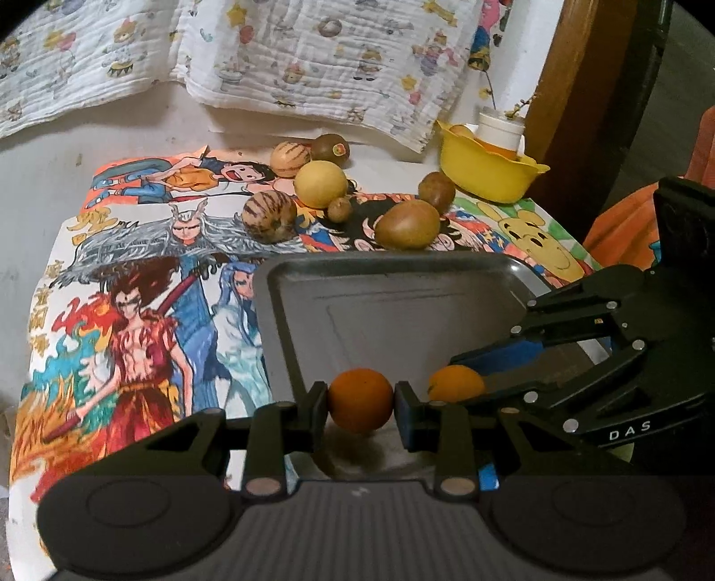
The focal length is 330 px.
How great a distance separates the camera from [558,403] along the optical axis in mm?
122

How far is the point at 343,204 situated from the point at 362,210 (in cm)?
5.2

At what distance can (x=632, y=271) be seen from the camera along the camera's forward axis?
6.30 inches

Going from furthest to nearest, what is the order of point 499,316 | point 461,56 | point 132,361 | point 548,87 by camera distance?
point 548,87
point 461,56
point 499,316
point 132,361

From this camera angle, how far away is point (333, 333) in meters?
0.234

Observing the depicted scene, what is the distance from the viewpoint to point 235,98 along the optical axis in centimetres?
32.6

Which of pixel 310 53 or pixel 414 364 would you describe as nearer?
pixel 414 364

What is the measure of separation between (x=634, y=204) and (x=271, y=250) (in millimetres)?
791

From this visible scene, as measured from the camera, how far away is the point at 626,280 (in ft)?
0.517

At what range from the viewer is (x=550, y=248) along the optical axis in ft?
1.548

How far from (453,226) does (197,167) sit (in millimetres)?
363

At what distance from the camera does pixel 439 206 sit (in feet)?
1.369

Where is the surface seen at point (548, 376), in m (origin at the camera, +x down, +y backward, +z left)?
(0.058, -0.249, -0.162)

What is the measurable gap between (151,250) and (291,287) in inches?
5.25

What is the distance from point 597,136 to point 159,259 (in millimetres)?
886

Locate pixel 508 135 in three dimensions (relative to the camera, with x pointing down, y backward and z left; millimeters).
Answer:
(-293, -461, -248)

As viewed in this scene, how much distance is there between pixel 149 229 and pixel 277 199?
13.1 centimetres

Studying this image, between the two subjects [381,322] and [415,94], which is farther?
[415,94]

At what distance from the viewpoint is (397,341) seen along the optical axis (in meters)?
0.243

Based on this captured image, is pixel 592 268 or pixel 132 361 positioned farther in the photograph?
pixel 592 268

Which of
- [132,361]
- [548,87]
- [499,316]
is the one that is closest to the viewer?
[132,361]

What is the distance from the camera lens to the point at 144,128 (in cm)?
33.8

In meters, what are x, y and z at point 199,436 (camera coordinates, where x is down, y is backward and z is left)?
(0.035, -0.079, 0.045)
